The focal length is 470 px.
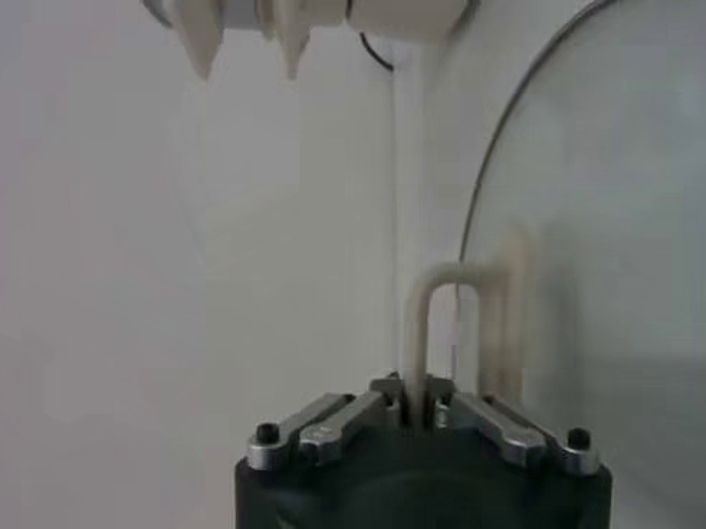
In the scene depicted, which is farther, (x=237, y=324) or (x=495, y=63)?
(x=237, y=324)

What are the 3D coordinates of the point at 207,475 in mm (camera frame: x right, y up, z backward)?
(-160, -234, -536)

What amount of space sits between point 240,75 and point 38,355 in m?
0.404

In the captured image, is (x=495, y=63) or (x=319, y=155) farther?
(x=319, y=155)

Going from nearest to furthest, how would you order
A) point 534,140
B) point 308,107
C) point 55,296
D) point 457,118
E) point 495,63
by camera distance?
1. point 534,140
2. point 495,63
3. point 457,118
4. point 55,296
5. point 308,107

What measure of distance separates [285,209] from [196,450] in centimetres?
29.5

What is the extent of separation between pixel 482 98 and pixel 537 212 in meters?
0.112

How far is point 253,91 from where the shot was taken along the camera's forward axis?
0.616 metres

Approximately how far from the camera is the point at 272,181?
1.960 feet

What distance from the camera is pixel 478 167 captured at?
0.321 m

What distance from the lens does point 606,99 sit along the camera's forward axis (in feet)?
0.600

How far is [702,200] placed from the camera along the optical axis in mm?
136

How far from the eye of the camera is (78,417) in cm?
53.9

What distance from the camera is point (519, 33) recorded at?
0.844ft

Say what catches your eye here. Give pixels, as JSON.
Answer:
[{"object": "glass cover", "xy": [665, 273]}]

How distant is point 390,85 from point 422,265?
285 mm

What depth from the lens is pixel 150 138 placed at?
59.5 centimetres

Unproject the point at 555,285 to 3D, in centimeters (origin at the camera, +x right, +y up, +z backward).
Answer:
(10.3, -1.1, -23.2)
